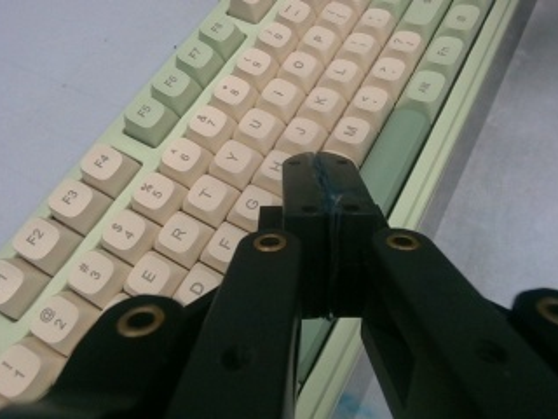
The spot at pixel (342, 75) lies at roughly 17.0 centimeters from the camera.
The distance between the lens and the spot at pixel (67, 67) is 24.9 centimeters.
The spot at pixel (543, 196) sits 16.2 centimeters from the camera.
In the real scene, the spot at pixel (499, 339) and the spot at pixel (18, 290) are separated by 15.3 centimeters, point to point.
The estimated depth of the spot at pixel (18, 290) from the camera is 14.0 centimeters.
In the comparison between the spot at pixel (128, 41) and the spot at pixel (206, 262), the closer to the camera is the spot at pixel (206, 262).
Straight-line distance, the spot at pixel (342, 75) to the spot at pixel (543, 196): 10.4 centimeters.
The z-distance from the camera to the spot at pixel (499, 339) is 5.3 centimeters.
